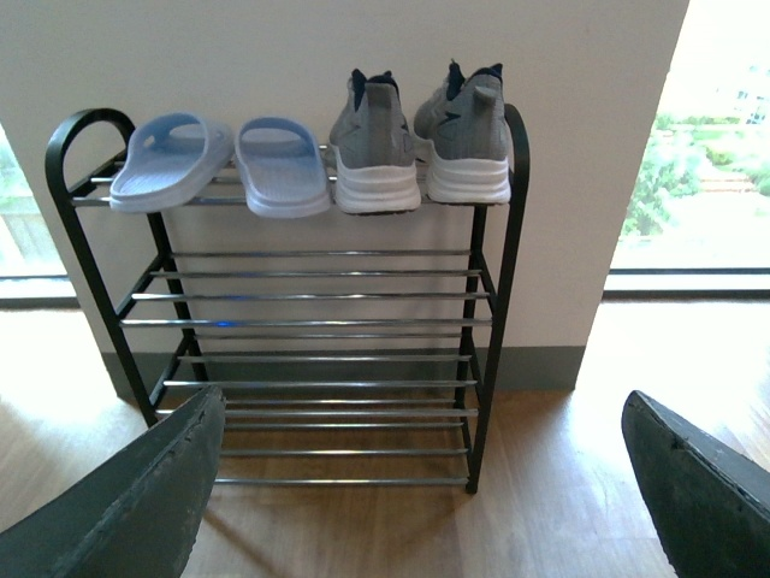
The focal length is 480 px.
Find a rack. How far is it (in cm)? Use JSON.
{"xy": [391, 414], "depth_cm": 81.1}
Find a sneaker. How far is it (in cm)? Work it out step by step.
Position in the image: (369, 139)
Edges: (365, 76), (379, 212)
Size in the image = √((379 − 365)² + (212 − 76)²) = 137 px
Actual size ≈ 12.9 cm
Depth = focal length × actual size / size in the image = 480 × 12.9 / 137 = 45.2 cm
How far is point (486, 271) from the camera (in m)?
0.685
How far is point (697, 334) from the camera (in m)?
1.162
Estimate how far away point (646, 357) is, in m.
1.097
